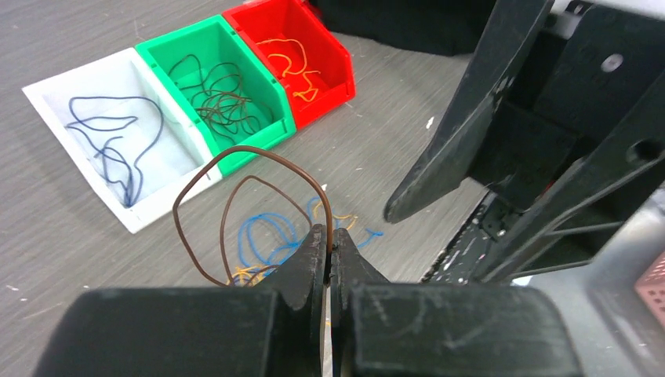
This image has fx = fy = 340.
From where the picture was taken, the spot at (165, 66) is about 44.6 cm away.
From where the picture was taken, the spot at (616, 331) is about 54.2 cm away.
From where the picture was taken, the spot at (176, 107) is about 39.1 cm away.
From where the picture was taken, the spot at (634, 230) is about 63.2 cm away.
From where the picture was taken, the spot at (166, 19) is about 51.9 cm away.
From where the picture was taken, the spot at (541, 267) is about 14.9 cm away.
